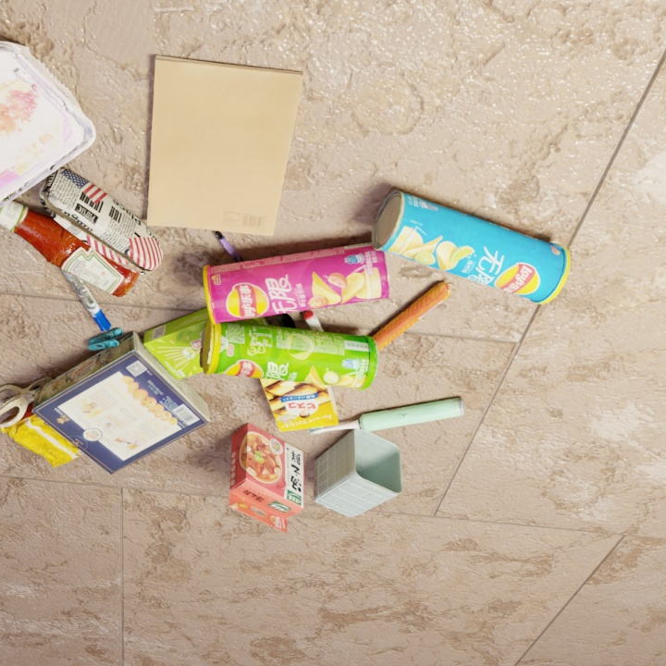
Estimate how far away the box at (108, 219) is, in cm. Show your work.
Edge pixels: (44, 182), (162, 256)
Actual size parallel to the image plane ≈ 15.9 cm
Size in pixels = √((162 − 44)² + (256 − 182)²) = 139 px
Focal length ≈ 850 px
Distance from the camera = focal length × actual size ÷ size in pixels = 850 × 15.9 ÷ 139 = 97.2 cm
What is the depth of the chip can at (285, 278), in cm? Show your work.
Edge pixels: (205, 297), (387, 271)
Actual size parallel to the image plane ≈ 21.5 cm
Size in pixels = √((387 − 205)² + (297 − 271)²) = 184 px
Distance from the camera = focal length × actual size ÷ size in pixels = 850 × 21.5 ÷ 184 = 99.3 cm
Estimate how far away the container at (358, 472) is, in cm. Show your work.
Edge pixels: (314, 472), (401, 472)
Actual size parallel to the image plane ≈ 13.0 cm
Size in pixels = 401 − 314 = 87 px
Distance from the camera = focal length × actual size ÷ size in pixels = 850 × 13.0 ÷ 87 = 127.0 cm
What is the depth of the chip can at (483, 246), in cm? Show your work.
Edge pixels: (376, 213), (567, 278)
Actual size parallel to the image plane ≈ 22.5 cm
Size in pixels = √((567 − 376)² + (278 − 213)²) = 202 px
Distance from the camera = focal length × actual size ÷ size in pixels = 850 × 22.5 ÷ 202 = 94.7 cm
